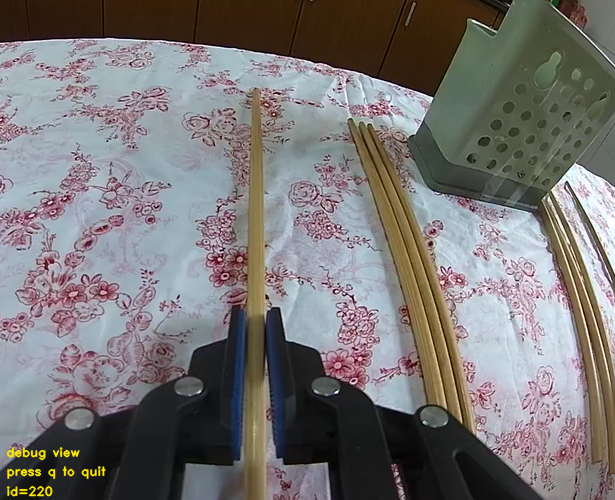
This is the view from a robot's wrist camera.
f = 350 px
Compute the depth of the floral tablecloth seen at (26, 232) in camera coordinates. 115 millimetres
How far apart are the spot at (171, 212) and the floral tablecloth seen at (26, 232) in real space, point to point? 67 millimetres
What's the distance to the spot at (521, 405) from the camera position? 138 millimetres
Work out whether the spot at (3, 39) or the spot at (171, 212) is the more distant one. The spot at (3, 39)
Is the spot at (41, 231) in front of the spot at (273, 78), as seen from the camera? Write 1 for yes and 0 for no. 1
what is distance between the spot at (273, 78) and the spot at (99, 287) 203 millimetres
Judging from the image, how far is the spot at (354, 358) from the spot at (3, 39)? 1714 millimetres
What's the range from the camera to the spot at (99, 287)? 115 millimetres
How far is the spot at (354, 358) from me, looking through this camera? 131 millimetres
